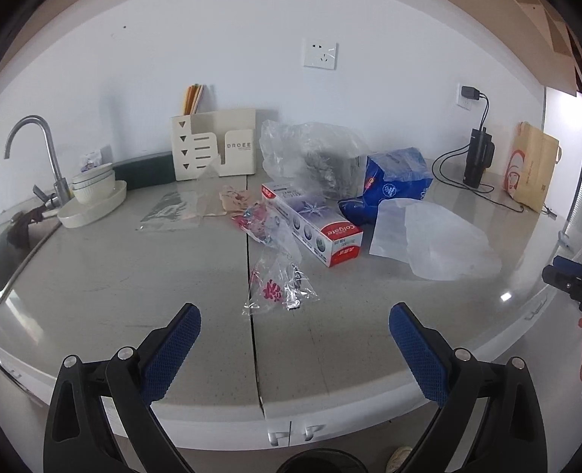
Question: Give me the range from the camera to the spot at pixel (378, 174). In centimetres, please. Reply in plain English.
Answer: The distance from the camera to the spot at pixel (378, 174) is 23.6 cm.

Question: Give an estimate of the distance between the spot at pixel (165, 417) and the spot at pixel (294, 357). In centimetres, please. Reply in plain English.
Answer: Between the spot at pixel (165, 417) and the spot at pixel (294, 357), the distance is 11.3 cm.

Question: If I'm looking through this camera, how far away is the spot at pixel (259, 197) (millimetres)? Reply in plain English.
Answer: The depth of the spot at pixel (259, 197) is 385 mm.

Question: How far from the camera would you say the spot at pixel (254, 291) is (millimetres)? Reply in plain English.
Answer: The distance from the camera to the spot at pixel (254, 291) is 203 mm.

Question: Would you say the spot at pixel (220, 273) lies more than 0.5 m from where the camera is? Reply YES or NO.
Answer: NO

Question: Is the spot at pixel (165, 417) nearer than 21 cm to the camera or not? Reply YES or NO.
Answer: YES

